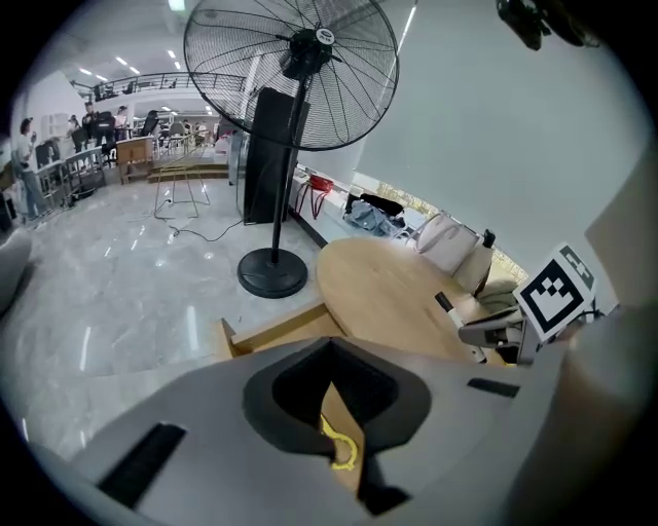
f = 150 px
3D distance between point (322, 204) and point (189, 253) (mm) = 973
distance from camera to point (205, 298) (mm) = 627
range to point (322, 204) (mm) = 1111
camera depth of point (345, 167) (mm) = 1118
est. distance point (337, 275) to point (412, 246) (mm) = 584
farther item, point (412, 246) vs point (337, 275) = point (412, 246)
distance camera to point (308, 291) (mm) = 873
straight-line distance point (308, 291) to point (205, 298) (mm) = 545
